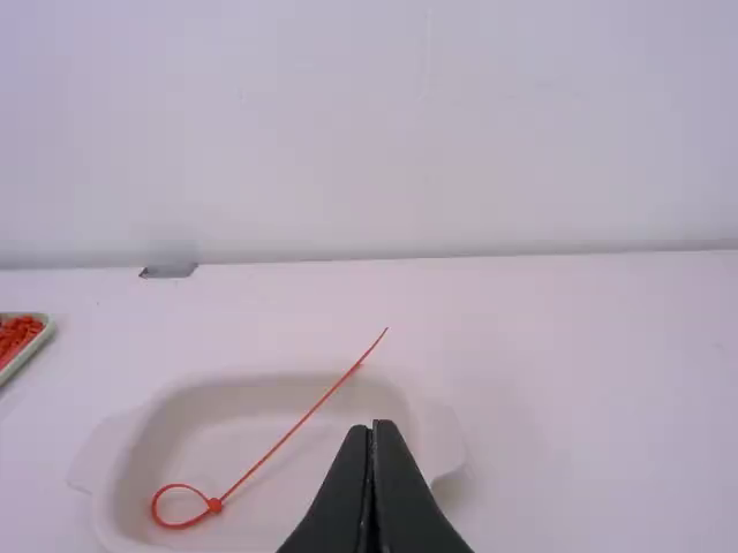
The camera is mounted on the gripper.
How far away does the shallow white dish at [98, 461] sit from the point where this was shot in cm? About 27.0 cm.
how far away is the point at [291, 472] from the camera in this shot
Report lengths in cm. About 30.8 cm.
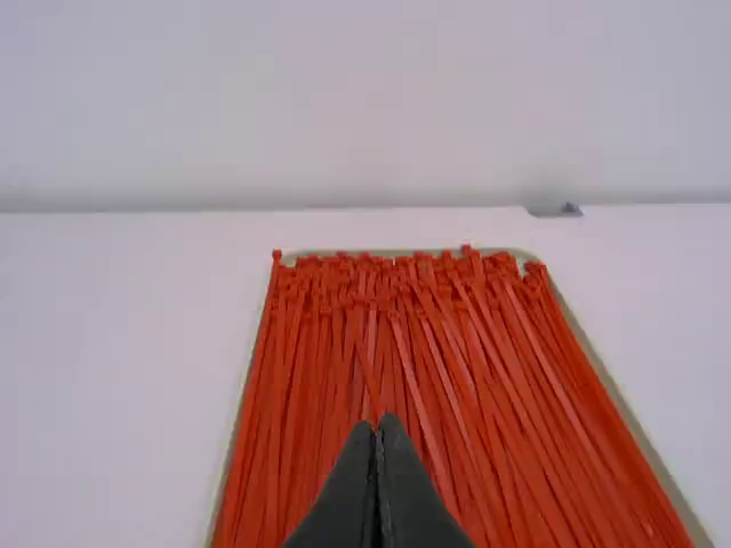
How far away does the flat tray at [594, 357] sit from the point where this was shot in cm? About 34.3 cm.
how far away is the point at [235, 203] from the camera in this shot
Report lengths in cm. About 56.2 cm.
